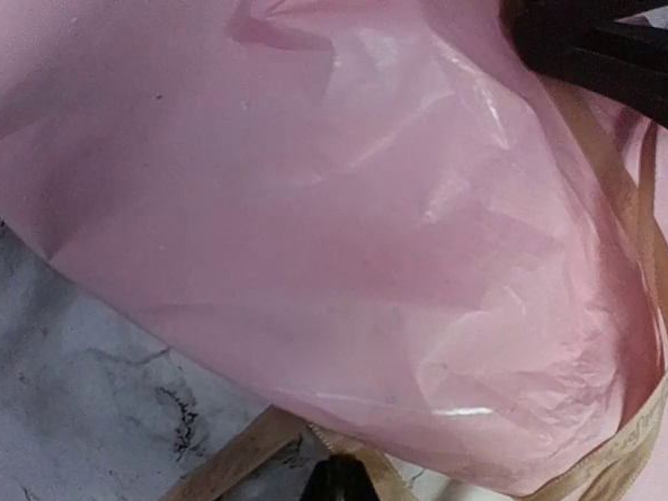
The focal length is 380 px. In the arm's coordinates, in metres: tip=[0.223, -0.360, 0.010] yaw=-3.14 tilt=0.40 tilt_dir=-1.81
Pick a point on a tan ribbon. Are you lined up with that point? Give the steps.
Tan ribbon: pixel (634, 434)
Spot straight below the gripper: (340, 475)
Gap right in the image ~ 0.100 m
Gap up in the image ~ -0.001 m
Image right, in the arm's axes = (cos(yaw), sin(yaw)) = (cos(-3.14), sin(-3.14)) = (-1.000, -0.002)
Image up, in the arm's axes = (-sin(yaw), cos(yaw)) = (0.002, -1.000)
Move = gap right * image right + gap up * image up = 0.100 * (-1.000, -0.002) + (-0.001) * (0.002, -1.000) = (-0.100, 0.001) m
Goal = tip + move = (0.223, -0.360) + (-0.100, 0.001) = (0.123, -0.359) m
Distance to move = sqrt((-0.100)**2 + 0.001**2) = 0.100 m
Lined up (within 0.02 m)? 0.100 >= 0.02, so no
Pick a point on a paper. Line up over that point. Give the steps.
Paper: pixel (341, 214)
Spot straight below the gripper: (340, 475)
Gap right in the image ~ 0.001 m
Gap up in the image ~ 0.068 m
Image right, in the arm's axes = (cos(yaw), sin(yaw)) = (cos(-3.14), sin(-3.14)) = (-1.000, -0.002)
Image up, in the arm's axes = (-sin(yaw), cos(yaw)) = (0.002, -1.000)
Move = gap right * image right + gap up * image up = 0.001 * (-1.000, -0.002) + 0.068 * (0.002, -1.000) = (-0.001, -0.068) m
Goal = tip + move = (0.223, -0.360) + (-0.001, -0.068) = (0.222, -0.428) m
Distance to move = sqrt((-0.001)**2 + (-0.068)**2) = 0.068 m
Already lined up (within 0.02 m)? 0.068 >= 0.02, so no
